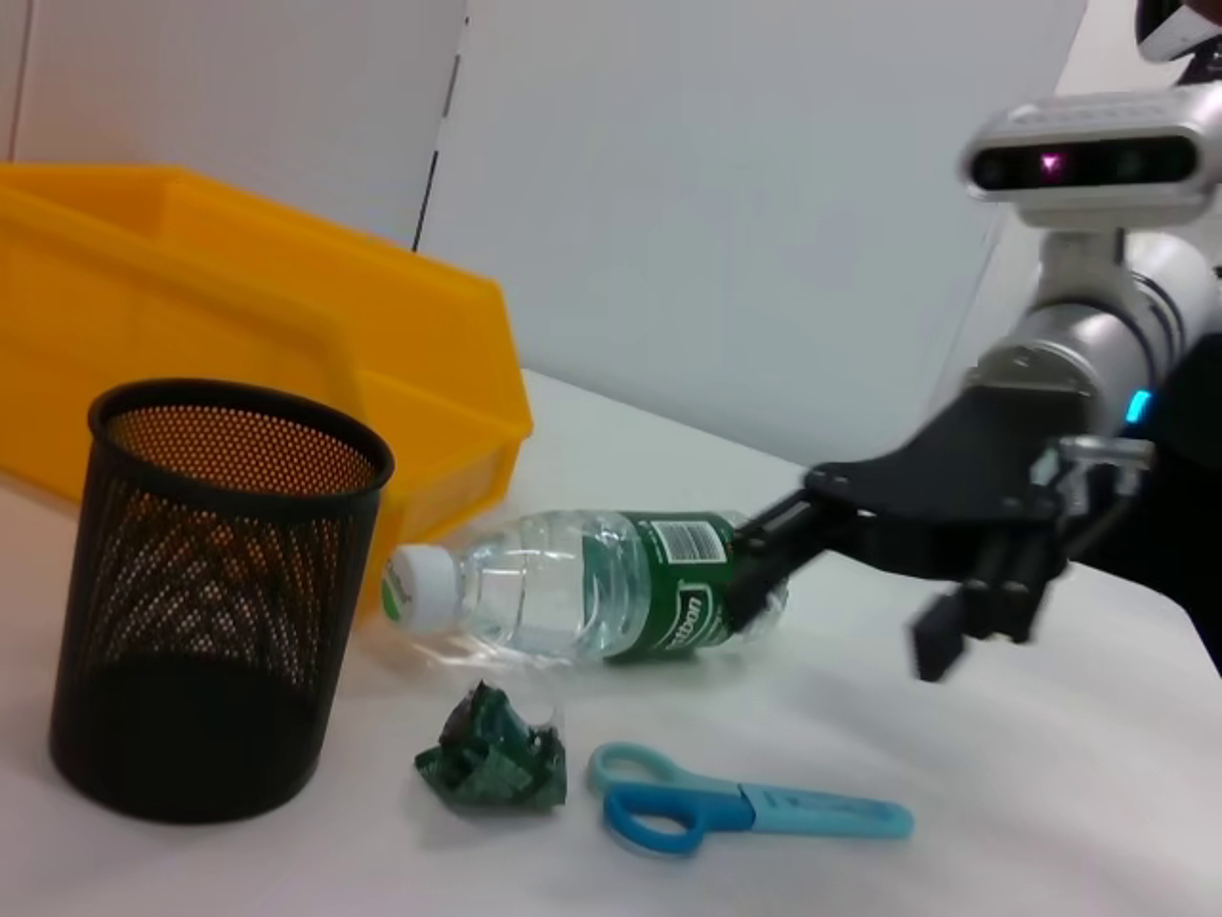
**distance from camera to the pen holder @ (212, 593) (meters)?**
0.308 m, roughly.

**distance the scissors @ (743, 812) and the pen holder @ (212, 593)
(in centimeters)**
Around 19.4 cm.

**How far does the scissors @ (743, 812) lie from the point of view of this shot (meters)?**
0.396 m from the camera.

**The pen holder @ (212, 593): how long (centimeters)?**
Maybe 13.0 cm.

